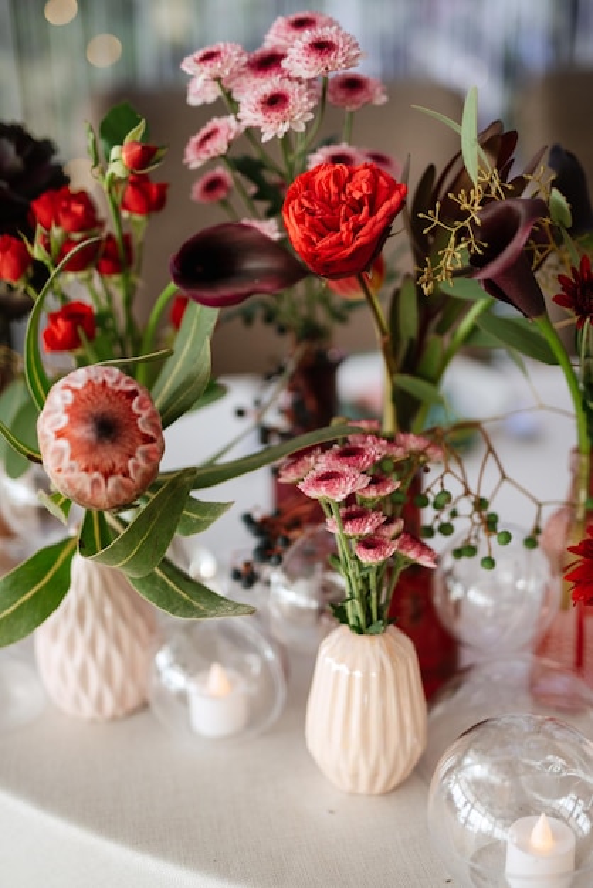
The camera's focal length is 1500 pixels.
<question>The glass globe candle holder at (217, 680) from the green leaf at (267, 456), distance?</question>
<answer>About 0.185 meters.</answer>
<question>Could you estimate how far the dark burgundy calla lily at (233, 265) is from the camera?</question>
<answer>About 1.022 meters.</answer>
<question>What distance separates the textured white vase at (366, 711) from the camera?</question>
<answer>About 1.024 meters.</answer>
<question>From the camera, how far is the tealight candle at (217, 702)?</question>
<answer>About 1.102 meters.</answer>
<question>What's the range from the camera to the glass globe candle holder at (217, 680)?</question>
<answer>About 1.109 meters.</answer>
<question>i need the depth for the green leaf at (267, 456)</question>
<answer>About 1.037 meters.</answer>
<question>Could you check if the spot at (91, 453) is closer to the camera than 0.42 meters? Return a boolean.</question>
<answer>False</answer>
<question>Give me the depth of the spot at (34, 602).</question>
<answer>About 1.037 meters.</answer>
